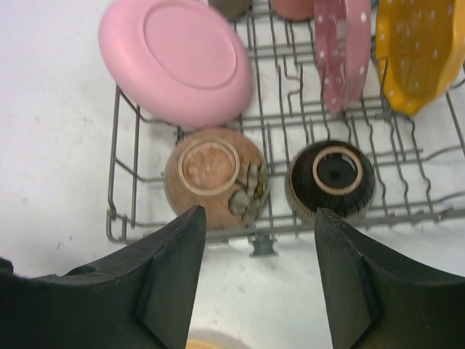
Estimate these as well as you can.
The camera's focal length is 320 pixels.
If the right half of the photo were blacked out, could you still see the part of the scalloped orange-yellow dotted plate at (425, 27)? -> no
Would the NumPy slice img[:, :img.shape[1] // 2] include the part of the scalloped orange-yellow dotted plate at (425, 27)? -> no
